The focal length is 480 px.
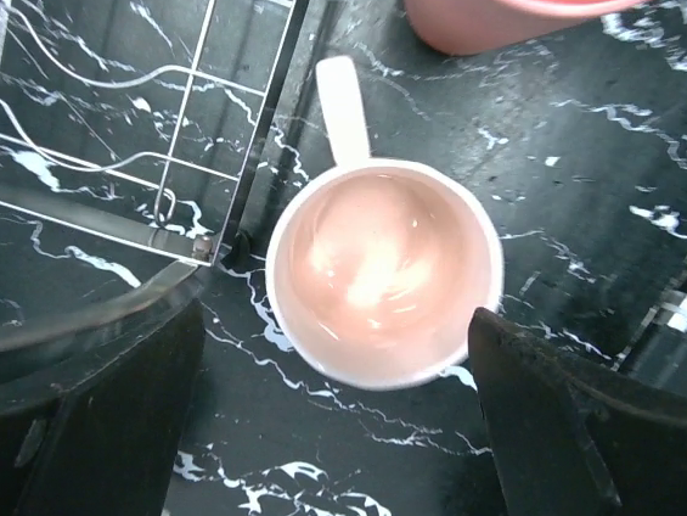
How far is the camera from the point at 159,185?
0.26 metres

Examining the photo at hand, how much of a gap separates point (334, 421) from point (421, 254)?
11.5cm

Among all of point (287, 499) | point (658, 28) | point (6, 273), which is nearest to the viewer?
point (658, 28)

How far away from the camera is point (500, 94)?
0.805 feet

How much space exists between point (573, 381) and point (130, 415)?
3.43 inches

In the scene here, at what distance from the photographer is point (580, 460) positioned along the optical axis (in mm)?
80

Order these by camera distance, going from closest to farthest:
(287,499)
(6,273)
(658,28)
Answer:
(658,28), (6,273), (287,499)

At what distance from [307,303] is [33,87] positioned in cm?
19.0

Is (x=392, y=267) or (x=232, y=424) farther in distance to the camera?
(x=232, y=424)

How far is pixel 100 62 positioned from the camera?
24.3cm

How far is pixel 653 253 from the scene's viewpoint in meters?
0.26

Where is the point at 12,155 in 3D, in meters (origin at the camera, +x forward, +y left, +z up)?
(0.254, 0.180, 0.056)

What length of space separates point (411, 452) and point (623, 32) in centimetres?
25.8

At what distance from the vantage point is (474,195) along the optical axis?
25.7cm

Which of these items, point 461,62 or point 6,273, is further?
point 6,273

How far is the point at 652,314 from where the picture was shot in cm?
27.2

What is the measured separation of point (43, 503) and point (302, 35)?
22.7 cm

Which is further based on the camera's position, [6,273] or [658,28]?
[6,273]

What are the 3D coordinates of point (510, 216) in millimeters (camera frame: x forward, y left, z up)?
(259, -90, 23)

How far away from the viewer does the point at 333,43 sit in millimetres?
240

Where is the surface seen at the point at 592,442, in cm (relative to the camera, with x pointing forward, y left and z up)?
(7.6, -4.0, -3.0)

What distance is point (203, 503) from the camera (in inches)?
11.87

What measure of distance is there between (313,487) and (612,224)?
235 millimetres
